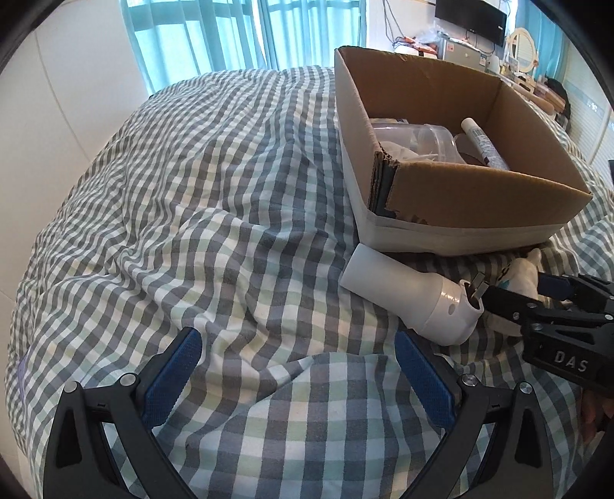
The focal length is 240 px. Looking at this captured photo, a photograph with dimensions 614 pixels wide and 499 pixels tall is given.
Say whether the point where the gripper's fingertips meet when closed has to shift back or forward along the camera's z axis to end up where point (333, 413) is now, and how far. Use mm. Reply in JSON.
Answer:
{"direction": "back", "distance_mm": 37}

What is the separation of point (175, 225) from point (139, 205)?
8.4cm

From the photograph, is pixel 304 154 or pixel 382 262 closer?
pixel 382 262

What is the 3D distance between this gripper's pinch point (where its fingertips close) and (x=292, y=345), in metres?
0.015

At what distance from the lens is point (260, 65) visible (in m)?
1.505

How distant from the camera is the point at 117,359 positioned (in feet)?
0.384

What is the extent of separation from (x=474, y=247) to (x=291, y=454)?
0.175 meters

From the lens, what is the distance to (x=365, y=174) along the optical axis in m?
0.114

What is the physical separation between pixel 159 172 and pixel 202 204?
0.092 meters

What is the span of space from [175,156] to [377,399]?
0.953ft

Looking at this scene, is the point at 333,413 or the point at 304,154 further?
the point at 304,154

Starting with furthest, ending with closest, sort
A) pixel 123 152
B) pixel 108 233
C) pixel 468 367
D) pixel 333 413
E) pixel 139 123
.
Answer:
pixel 139 123, pixel 123 152, pixel 108 233, pixel 468 367, pixel 333 413

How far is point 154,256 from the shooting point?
0.168m

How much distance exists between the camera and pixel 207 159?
21.8 cm

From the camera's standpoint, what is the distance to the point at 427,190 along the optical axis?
0.097 m

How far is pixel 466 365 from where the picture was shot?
13.0cm

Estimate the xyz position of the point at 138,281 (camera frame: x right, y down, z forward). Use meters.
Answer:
(-0.119, 0.014, 0.147)

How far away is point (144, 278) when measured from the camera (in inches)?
5.78

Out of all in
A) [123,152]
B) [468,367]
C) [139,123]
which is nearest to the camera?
[468,367]

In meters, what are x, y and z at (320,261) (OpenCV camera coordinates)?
(0.016, -0.002, 0.169)

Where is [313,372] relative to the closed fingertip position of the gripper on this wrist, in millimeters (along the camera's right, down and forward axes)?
(8, 21, -18)

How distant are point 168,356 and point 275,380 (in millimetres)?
55

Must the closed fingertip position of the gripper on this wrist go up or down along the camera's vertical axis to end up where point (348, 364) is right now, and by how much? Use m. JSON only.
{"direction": "down", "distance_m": 0.021}

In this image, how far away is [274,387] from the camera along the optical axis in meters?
0.106

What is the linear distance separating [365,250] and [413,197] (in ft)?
0.172

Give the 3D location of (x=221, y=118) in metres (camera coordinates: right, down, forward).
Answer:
(-0.106, -0.201, 0.271)

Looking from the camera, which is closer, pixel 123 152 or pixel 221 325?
pixel 221 325
